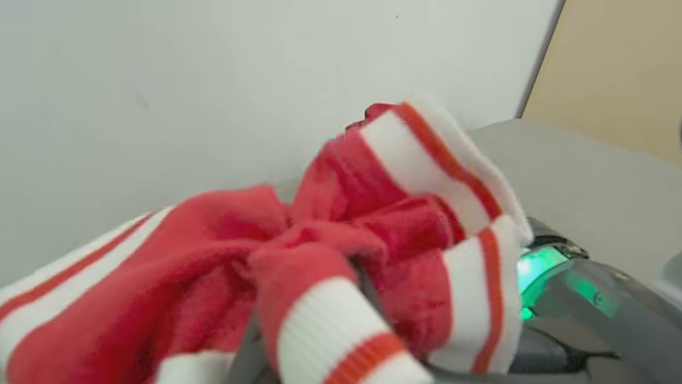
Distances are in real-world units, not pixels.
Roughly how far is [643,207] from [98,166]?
76.6cm

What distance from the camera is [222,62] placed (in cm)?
69.2

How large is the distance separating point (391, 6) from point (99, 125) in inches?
21.98

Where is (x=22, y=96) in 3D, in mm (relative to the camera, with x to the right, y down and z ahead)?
(-330, -99, 507)

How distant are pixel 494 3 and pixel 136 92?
0.899 metres

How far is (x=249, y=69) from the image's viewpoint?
0.734 metres

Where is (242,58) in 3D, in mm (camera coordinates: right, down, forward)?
(-139, -187, 715)

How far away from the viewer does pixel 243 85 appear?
2.416 ft

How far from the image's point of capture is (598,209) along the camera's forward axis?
0.754m

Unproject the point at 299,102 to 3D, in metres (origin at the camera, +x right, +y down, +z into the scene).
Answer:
(-0.069, -0.147, 0.844)

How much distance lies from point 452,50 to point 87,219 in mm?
847

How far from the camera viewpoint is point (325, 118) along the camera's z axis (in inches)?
35.95

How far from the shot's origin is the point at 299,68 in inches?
31.91

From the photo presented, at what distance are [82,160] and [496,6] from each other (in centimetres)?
100.0

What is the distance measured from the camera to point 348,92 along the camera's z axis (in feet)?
3.063

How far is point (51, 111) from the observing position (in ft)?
1.762

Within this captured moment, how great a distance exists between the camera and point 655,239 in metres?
0.692
